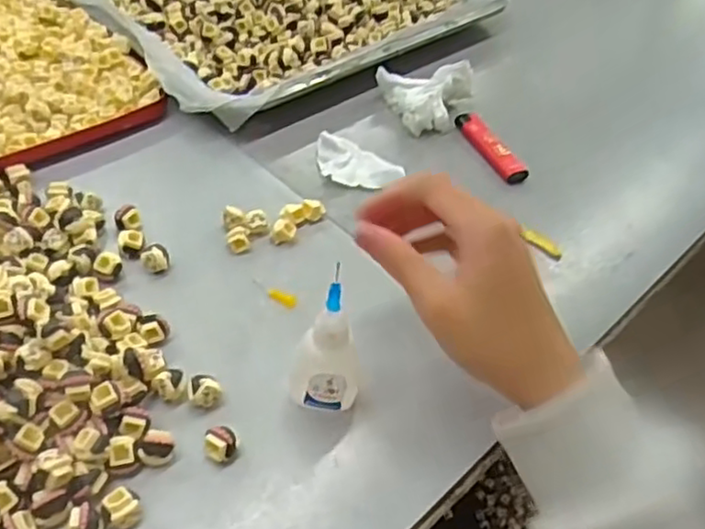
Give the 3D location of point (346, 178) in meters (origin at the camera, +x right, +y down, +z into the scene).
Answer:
(-0.004, -0.062, 0.490)

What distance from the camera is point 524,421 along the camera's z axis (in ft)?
1.059

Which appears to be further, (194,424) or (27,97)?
(27,97)

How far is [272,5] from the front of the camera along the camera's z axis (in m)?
0.606

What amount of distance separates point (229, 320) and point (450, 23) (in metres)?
0.376

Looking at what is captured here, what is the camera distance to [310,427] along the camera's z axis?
35.3cm

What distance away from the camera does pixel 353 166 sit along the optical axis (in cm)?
50.2

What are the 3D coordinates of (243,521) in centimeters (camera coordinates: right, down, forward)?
(-5.1, 12.0, 31.7)

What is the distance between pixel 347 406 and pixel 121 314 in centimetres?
13.1

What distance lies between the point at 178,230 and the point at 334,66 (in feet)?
0.661

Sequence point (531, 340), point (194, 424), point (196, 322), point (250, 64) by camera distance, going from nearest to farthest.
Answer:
1. point (531, 340)
2. point (194, 424)
3. point (196, 322)
4. point (250, 64)

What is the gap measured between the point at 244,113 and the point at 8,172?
16.3 centimetres

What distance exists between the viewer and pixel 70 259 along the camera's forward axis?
0.397 metres

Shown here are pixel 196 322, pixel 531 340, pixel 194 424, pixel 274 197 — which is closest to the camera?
pixel 531 340

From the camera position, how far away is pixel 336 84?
54.3 cm

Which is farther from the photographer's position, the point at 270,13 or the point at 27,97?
the point at 270,13

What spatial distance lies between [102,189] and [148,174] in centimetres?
3.4

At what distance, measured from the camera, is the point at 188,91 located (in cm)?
49.8

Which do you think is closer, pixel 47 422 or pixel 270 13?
pixel 47 422

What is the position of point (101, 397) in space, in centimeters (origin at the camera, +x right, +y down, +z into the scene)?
(-12.0, 6.3, 32.4)

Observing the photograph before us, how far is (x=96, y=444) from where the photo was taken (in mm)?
309

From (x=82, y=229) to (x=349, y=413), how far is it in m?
0.198

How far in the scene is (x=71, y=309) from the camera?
357mm
